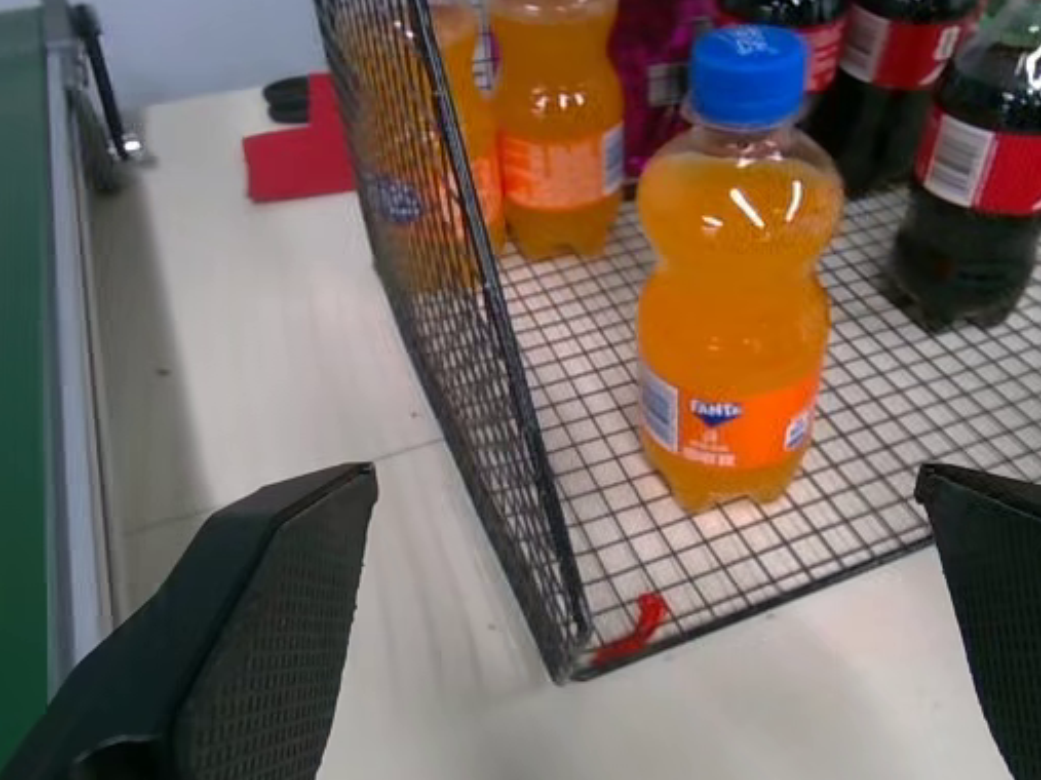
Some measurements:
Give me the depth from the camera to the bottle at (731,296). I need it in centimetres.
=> 23.5
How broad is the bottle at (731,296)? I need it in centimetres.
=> 4.9
